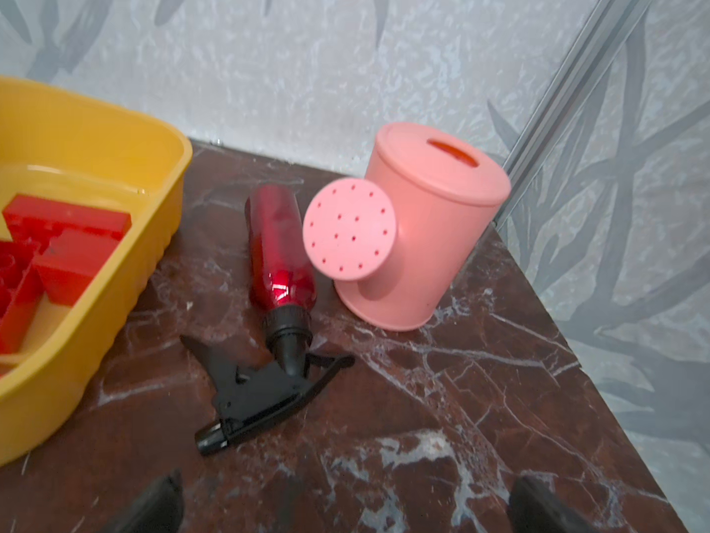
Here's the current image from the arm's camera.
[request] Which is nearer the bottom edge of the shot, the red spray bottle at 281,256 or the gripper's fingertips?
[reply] The gripper's fingertips.
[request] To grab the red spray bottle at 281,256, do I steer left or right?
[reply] left
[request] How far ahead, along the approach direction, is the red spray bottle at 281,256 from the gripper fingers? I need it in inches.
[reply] 6.3
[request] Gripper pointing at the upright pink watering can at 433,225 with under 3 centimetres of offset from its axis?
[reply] No.
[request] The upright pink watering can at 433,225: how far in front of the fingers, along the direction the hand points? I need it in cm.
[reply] 13.9
